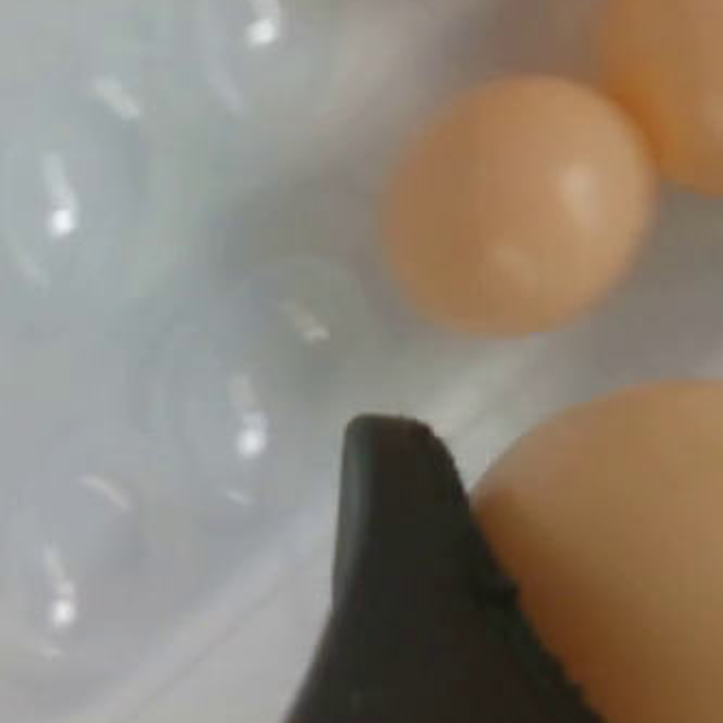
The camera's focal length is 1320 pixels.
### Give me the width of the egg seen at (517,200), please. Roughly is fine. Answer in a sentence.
The real-world width of the egg seen at (517,200) is close to 0.05 metres.

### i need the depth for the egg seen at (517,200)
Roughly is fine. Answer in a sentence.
The z-distance from the camera to the egg seen at (517,200) is 0.21 metres.

